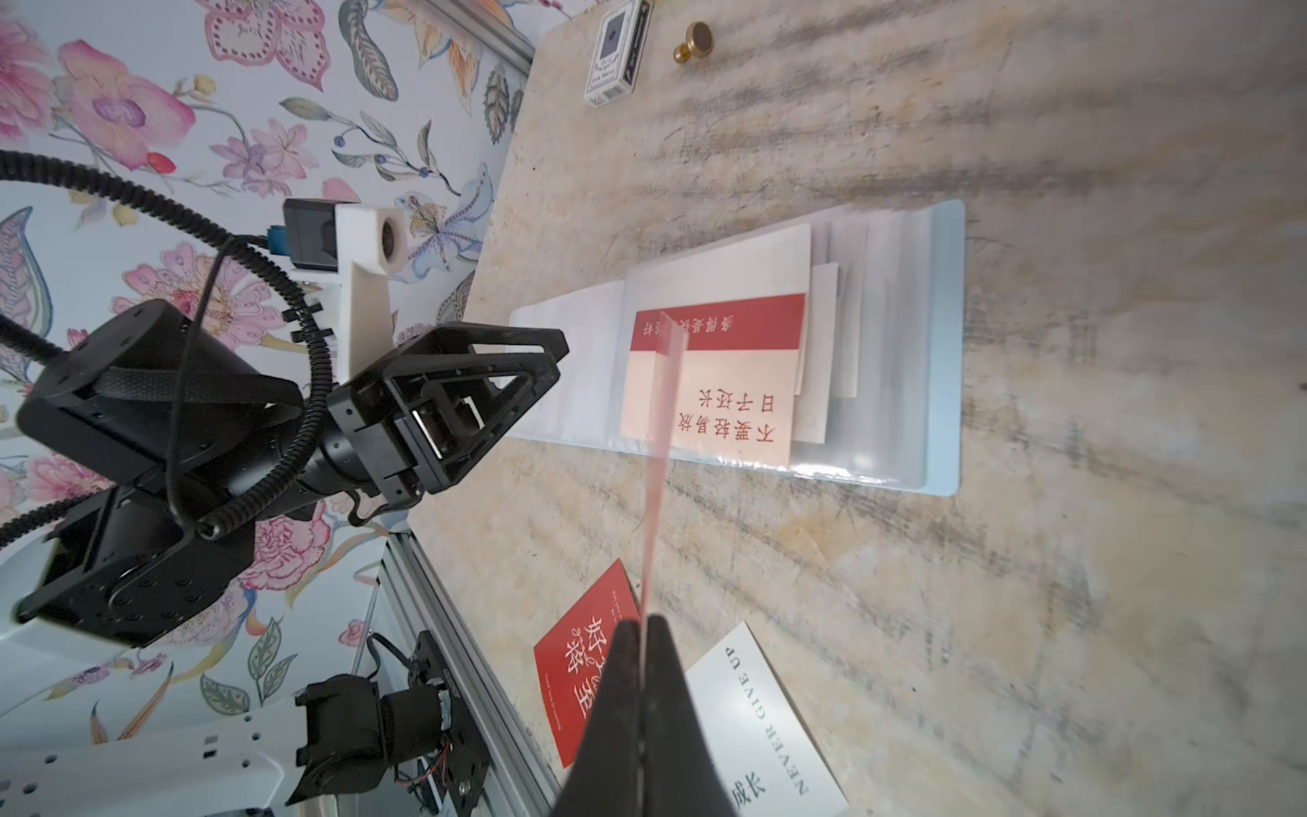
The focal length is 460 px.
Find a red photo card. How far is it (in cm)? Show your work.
Location: (569, 651)
Edges: (548, 717), (619, 560)
Span in the image = √((619 - 548)² + (717 - 560)²) = 172 px
True span ≈ 15.0 cm
Depth = focal length · true span / span in the image = 460 · 15.0 / 172 = 40.1 cm
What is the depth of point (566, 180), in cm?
54.2
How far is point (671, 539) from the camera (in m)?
0.34
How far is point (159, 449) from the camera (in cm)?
20.6
